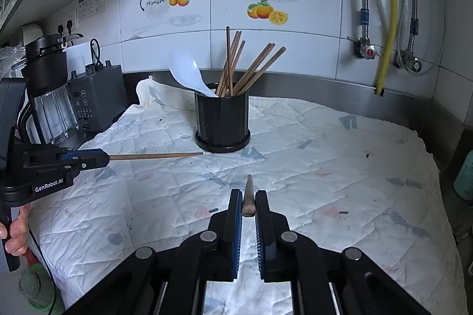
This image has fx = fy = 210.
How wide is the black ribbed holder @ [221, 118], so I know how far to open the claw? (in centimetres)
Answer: About 9.7 centimetres.
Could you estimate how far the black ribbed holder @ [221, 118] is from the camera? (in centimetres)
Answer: 35.6 centimetres, roughly.
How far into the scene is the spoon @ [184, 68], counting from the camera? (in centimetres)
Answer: Somewhere near 35.5 centimetres.
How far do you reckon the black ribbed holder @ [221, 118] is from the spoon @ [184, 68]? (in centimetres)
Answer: My estimate is 11.7 centimetres.
